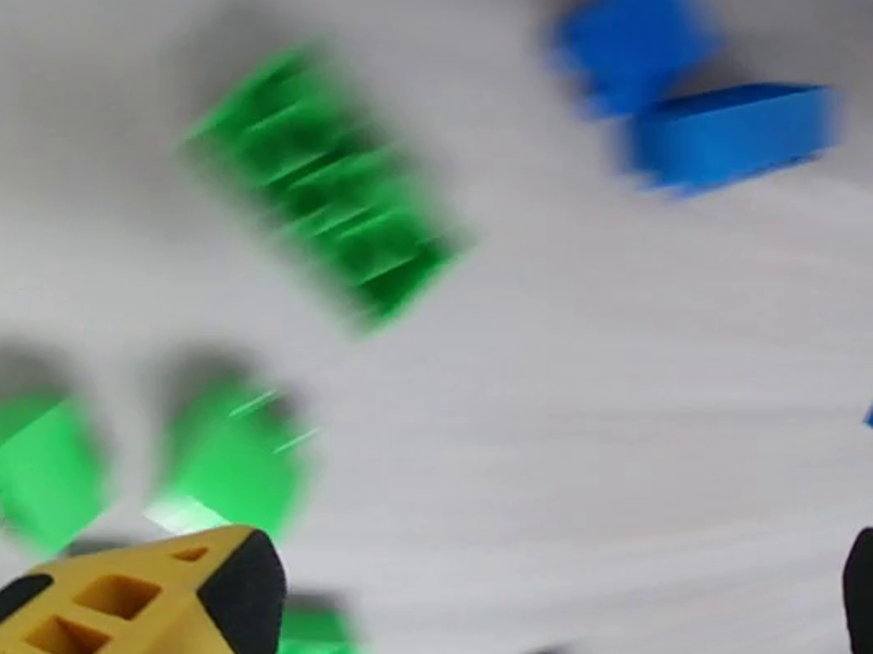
Fingertips to the smaller green brick near (316, 653), what's the distance? No need to be exact.
13 cm.
